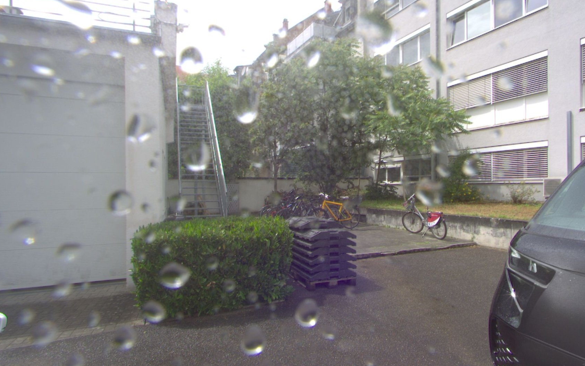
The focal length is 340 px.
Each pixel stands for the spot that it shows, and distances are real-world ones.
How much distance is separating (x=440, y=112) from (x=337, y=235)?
31.5ft

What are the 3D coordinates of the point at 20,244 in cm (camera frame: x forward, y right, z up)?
(579, -444, -96)

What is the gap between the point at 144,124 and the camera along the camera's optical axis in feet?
18.9

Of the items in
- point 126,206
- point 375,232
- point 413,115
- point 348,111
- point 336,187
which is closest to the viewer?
point 126,206

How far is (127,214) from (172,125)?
5964 mm

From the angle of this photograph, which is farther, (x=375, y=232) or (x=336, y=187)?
(x=336, y=187)

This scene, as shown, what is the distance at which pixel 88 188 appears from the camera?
611cm

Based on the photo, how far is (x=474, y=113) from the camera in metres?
14.4

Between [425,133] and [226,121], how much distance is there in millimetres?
9621

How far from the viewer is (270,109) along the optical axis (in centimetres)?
1248

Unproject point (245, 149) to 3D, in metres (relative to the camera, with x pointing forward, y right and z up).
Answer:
(17.15, -2.33, 1.63)

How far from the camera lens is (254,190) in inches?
706

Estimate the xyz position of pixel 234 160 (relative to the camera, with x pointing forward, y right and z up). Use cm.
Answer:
(1696, -284, 105)

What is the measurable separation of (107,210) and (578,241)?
6.57 m

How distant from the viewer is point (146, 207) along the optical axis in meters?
5.77

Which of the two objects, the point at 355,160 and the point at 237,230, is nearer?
the point at 237,230

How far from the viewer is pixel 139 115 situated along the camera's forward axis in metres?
5.75

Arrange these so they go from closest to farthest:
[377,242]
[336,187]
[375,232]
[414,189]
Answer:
[377,242] → [375,232] → [414,189] → [336,187]

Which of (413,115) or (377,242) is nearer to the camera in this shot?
(377,242)

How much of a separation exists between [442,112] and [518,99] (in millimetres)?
2986

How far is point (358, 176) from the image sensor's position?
57.4 ft

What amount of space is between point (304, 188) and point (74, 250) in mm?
13538

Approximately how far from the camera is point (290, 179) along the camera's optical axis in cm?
1849
